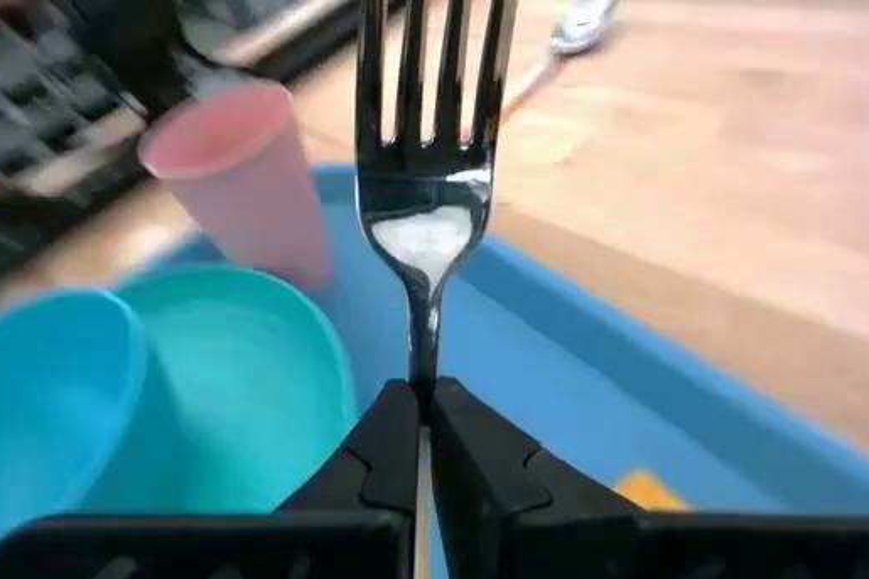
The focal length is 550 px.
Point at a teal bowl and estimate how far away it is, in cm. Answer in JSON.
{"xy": [247, 346], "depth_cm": 30.8}
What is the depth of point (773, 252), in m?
0.272
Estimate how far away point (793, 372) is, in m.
0.228
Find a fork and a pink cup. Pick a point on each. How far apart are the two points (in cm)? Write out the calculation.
Fork: pixel (422, 178), depth ≈ 10.0 cm
Pink cup: pixel (235, 183), depth ≈ 26.7 cm
Offset in the image plane ≈ 8.3 cm
Depth offset = 26.7 - 10.0 = 16.7 cm
Total distance = √(offset in the image plane² + depth offset²) = √(8.3² + 16.7²) = 18.6 cm
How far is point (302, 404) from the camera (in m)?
0.272
